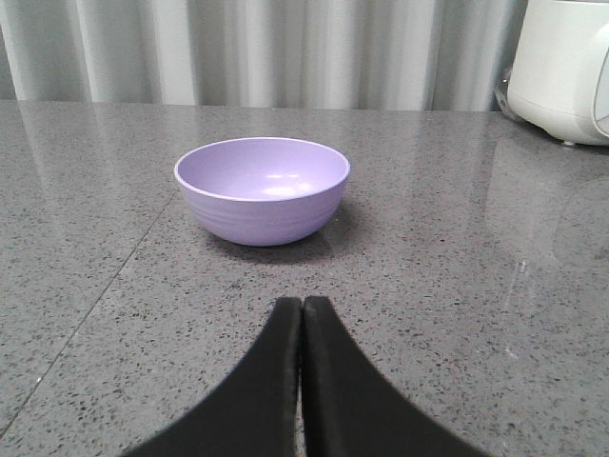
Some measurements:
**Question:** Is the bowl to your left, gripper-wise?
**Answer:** yep

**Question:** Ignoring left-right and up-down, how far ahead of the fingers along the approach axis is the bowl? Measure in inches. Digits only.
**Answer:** 11.9

